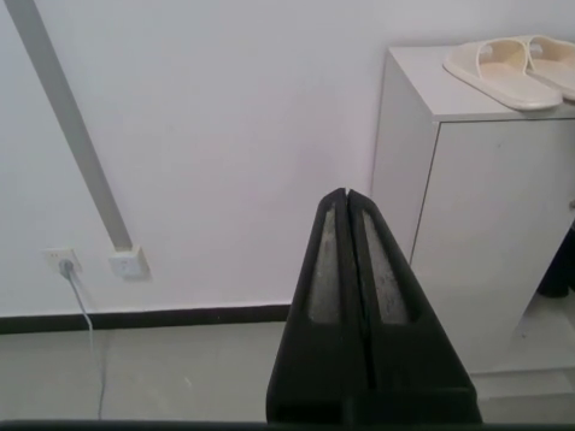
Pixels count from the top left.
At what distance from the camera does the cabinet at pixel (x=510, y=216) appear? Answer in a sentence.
The range from the camera to the cabinet at pixel (x=510, y=216) is 21in.

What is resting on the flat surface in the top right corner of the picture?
It is a pair of cream-colored slippers.

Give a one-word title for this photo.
Indoors

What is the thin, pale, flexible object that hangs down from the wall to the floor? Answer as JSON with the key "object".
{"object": "power cord"}

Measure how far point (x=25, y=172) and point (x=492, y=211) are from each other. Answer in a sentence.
A string stretched from point (x=25, y=172) to point (x=492, y=211) would measure 32in.

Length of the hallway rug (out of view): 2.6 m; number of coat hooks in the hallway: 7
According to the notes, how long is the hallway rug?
The hallway rug is 2.6 m long.

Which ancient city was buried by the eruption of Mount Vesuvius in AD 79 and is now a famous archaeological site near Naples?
The city was Pompeii.

